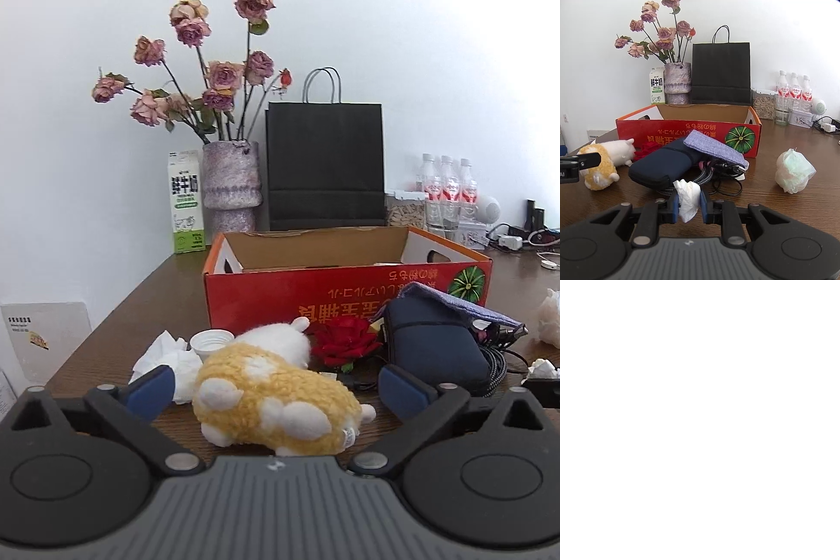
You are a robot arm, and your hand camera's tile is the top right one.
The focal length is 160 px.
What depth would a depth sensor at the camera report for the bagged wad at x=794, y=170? 195 mm
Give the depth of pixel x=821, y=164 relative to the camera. 291 mm
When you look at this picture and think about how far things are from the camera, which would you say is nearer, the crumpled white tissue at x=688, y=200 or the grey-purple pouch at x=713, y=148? The crumpled white tissue
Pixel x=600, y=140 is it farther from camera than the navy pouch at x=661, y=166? Yes
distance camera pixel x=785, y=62 632 mm
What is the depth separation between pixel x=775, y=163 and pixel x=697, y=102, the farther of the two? 415 mm
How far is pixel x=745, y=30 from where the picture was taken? 630 mm
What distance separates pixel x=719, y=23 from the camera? 646 mm
